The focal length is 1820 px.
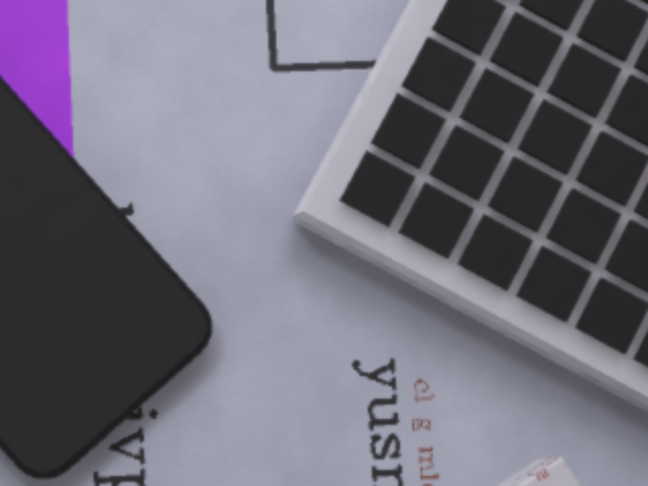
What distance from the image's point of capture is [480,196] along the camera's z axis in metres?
0.516

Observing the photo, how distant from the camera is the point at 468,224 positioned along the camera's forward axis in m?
0.518

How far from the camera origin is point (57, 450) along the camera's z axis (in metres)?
0.506

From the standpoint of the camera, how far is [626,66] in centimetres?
52.8

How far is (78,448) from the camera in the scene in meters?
0.506
